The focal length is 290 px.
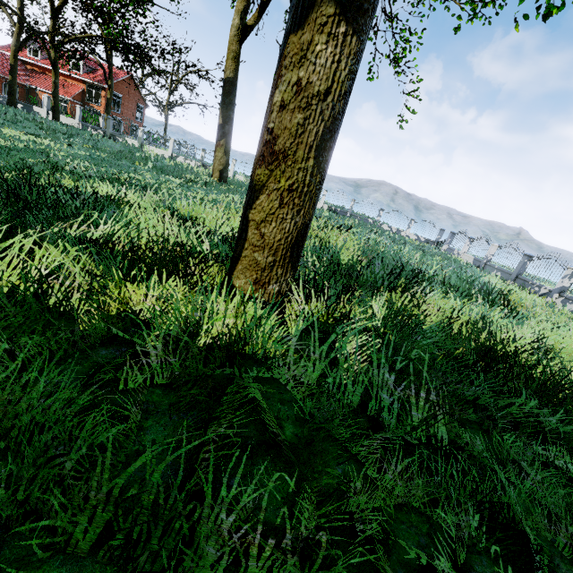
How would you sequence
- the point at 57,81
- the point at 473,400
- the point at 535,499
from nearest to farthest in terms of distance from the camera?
the point at 535,499 < the point at 473,400 < the point at 57,81

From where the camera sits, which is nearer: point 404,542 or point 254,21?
point 404,542

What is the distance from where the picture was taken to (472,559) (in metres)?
1.83

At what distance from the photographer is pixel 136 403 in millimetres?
2123

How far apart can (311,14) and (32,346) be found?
3771 millimetres

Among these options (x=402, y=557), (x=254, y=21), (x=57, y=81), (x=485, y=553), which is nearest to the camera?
(x=402, y=557)

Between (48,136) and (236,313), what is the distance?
2107 centimetres

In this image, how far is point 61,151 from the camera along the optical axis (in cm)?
1259

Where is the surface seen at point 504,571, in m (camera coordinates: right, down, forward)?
(1.39, 1.81, 1.82)

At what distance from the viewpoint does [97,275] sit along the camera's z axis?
3676mm

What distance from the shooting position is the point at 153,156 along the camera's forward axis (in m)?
21.4

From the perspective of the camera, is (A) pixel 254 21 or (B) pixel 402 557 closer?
(B) pixel 402 557

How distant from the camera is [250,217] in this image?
3562 millimetres

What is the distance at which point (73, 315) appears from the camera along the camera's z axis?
2807 millimetres

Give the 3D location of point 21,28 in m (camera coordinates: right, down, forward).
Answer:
(-23.78, -23.22, 25.75)

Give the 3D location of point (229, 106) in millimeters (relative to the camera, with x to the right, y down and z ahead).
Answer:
(-3823, -12131, 19266)

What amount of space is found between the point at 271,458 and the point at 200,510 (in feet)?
2.27

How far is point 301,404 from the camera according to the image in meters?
2.48

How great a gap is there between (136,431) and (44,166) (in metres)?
10.2

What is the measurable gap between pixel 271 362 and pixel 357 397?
95 cm

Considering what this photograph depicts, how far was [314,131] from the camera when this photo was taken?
3074 mm

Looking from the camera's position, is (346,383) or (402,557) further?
(346,383)

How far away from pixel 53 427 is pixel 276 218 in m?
2.72
